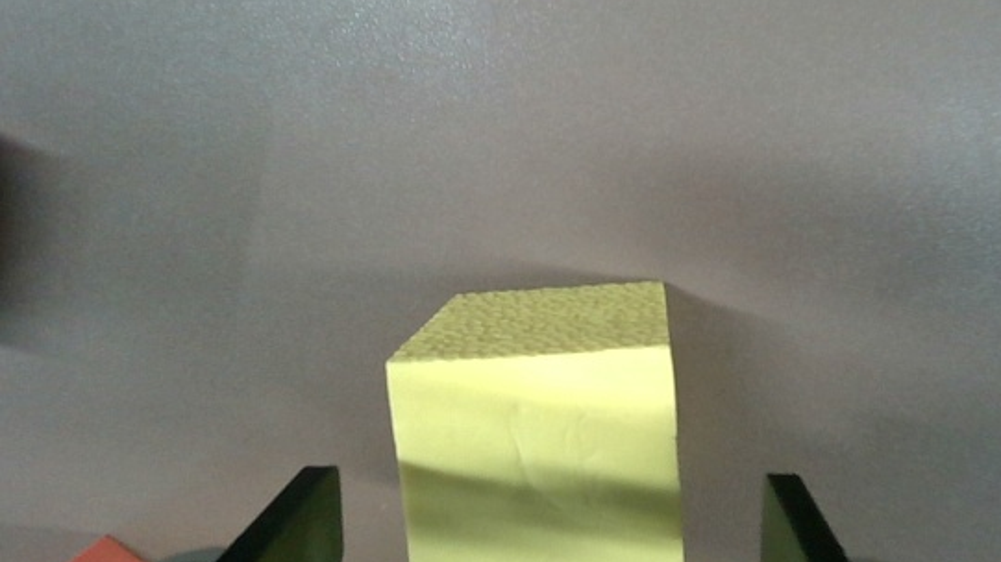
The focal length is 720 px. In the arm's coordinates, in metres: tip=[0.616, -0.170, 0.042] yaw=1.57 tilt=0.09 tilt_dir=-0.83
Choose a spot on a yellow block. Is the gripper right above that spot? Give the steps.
Yellow block: at (537, 464)
Going straight down, the gripper lands at: (552, 509)
Offset right in the image ≈ -0.002 m
Offset up in the image ≈ 0.016 m
Image right, in the arm's axes = (cos(yaw), sin(yaw)) = (cos(1.57), sin(1.57)) = (0.001, 1.000)
Image up, in the arm's axes = (-sin(yaw), cos(yaw)) = (-1.000, 0.001)
Move = offset right × image right + offset up × image up = -0.002 × (0.001, 1.000) + 0.016 × (-1.000, 0.001) = (-0.016, -0.002) m
New position = tip + move = (0.616, -0.170) + (-0.016, -0.002) = (0.600, -0.172) m
Length of the move = √((-0.016)² + (-0.002)²) = 0.016 m
Lined up (within 0.02 m)? 0.016 < 0.02, so yes
